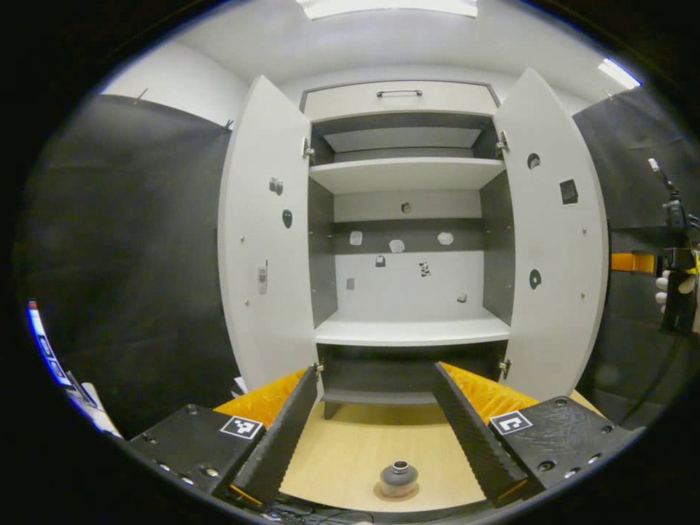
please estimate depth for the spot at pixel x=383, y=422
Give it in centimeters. 51.0
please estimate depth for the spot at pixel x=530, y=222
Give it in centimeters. 32.2
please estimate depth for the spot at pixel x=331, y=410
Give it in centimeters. 55.1
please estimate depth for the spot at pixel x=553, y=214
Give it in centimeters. 24.2
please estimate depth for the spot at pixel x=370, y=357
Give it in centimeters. 73.2
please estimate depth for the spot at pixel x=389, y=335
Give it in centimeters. 51.9
